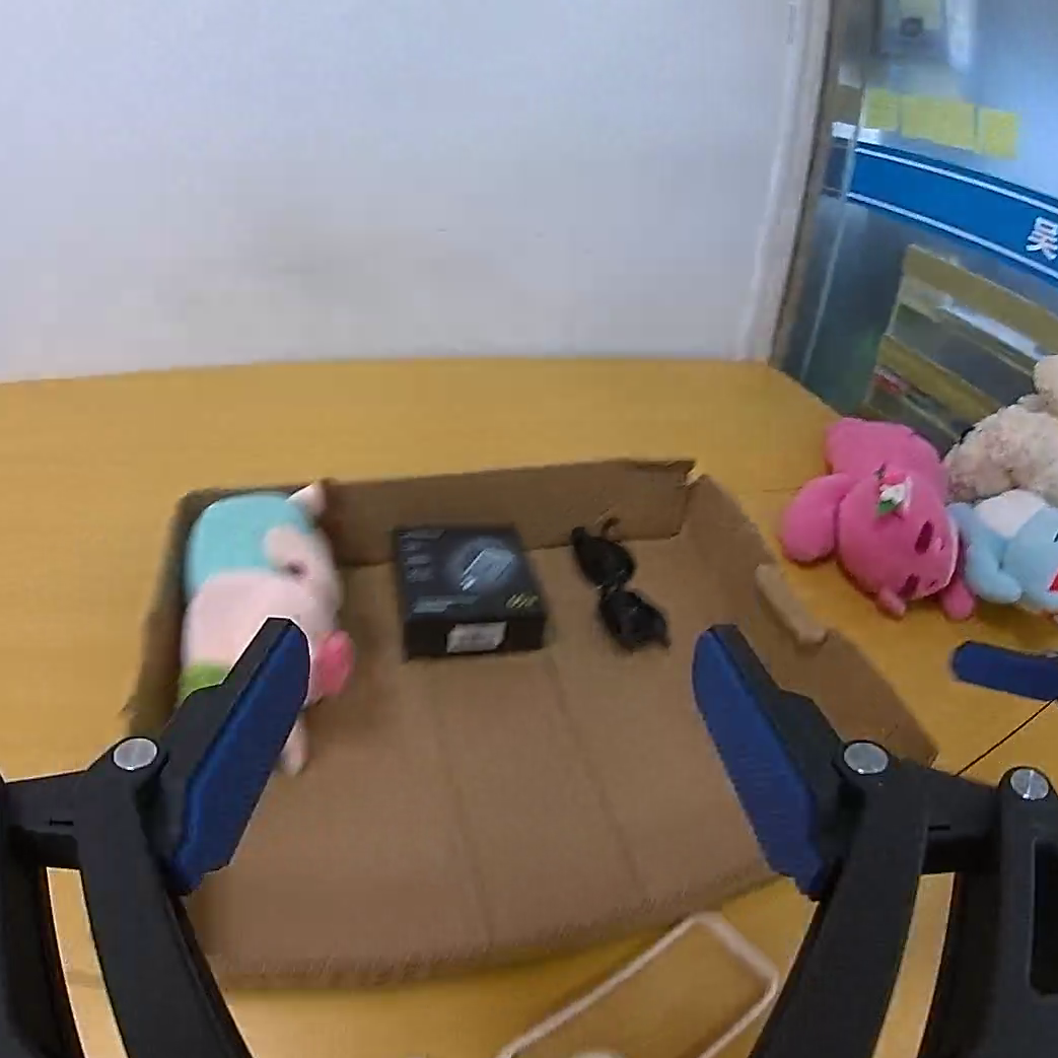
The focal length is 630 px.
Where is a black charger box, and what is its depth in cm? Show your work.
Position in the image: (470, 594)
Edge pixels: (400, 593), (536, 584)
Apparent size = √((536 − 400)² + (593 − 584)²) = 136 px
Physical size ≈ 9.8 cm
Distance from the camera = focal length × physical size / apparent size = 630 × 9.8 / 136 = 45.4 cm
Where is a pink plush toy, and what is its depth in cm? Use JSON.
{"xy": [875, 512], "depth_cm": 50.0}
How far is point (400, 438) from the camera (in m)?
0.71
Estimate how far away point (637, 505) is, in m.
0.56
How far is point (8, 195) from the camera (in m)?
0.61
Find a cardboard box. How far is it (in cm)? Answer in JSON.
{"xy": [481, 809], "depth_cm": 32.7}
